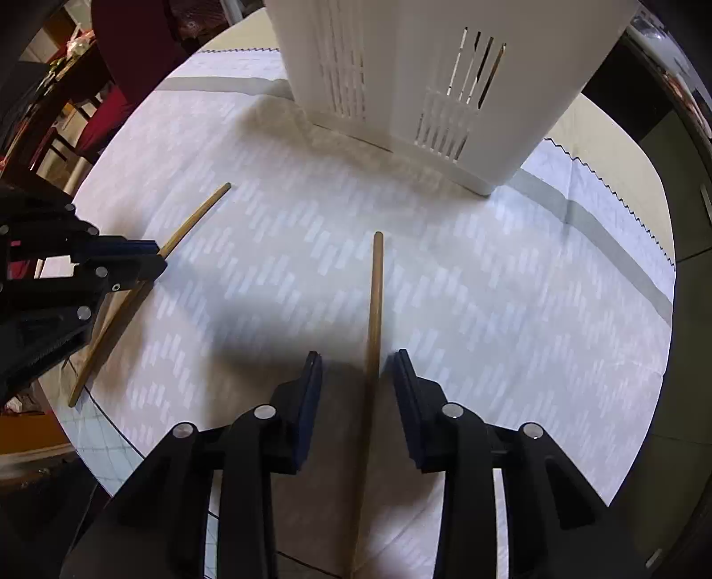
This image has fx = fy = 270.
What is the Euclidean distance between the point at (492, 297) and the point at (517, 396)?
(1) 0.13m
(2) 0.04m
(3) 0.09m
(4) 0.06m
4
What depth would a depth sensor at the camera report for the point at (492, 297)?
(1) 0.13m
(2) 0.25m
1
What distance separates the point at (385, 247) from the point at (446, 307)?
(1) 0.04m
(2) 0.09m
(3) 0.18m
1
From this vantage point, how far off is the point at (217, 394)?
(1) 0.21m
(2) 0.13m
2
Which has more distance from the camera: the point at (385, 247) or the point at (404, 109)?
(1) the point at (404, 109)
(2) the point at (385, 247)
2
the point at (446, 307) further than 0.07m from cam
(1) Yes
(2) No
1
Camera distance of the point at (517, 396)?
(1) 0.12m
(2) 0.23m
(3) 0.06m
(4) 0.44m
1
What distance separates the point at (412, 131) from the camera?
(1) 0.03m
(2) 0.12m
(3) 0.06m
(4) 0.26m
2
